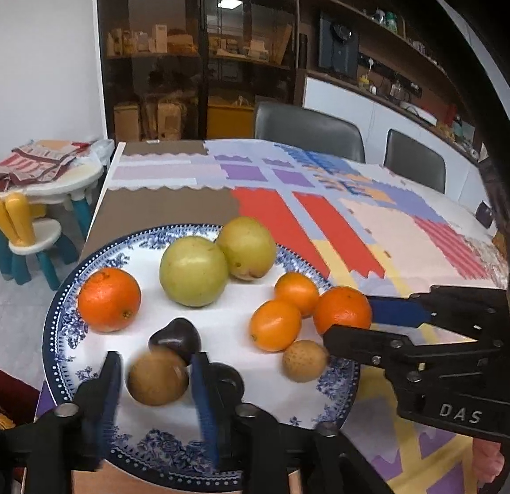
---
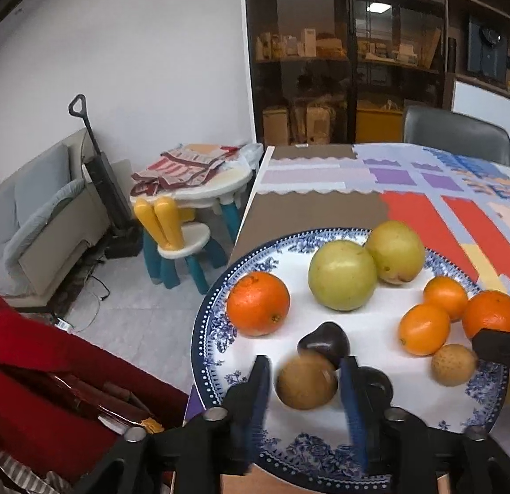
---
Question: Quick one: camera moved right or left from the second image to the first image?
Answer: right

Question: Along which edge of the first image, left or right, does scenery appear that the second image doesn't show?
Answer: right

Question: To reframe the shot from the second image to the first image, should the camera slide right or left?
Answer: right

